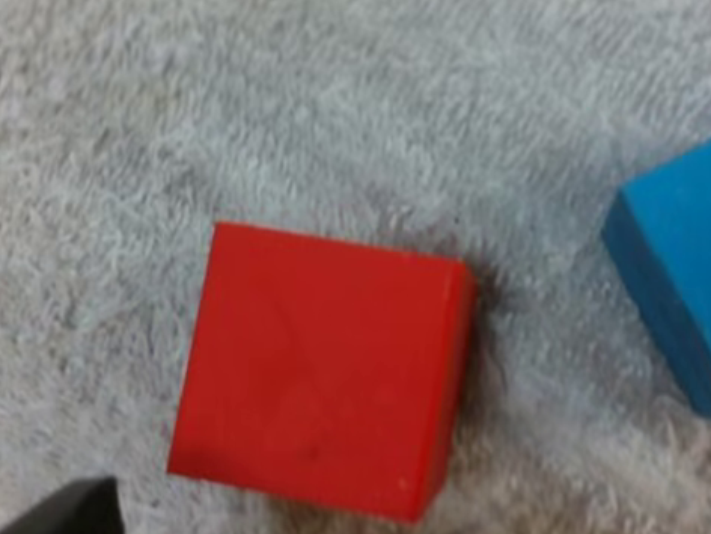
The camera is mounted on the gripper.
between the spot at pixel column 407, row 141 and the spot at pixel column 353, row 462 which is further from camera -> the spot at pixel column 407, row 141
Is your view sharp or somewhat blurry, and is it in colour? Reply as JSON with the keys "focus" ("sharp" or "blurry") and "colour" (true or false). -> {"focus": "blurry", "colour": true}
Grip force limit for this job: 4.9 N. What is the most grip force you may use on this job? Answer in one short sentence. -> The grip force limit is 4.9 N.
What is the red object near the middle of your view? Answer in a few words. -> A red cube-shaped block
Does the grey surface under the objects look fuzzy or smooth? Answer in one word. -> Fuzzy
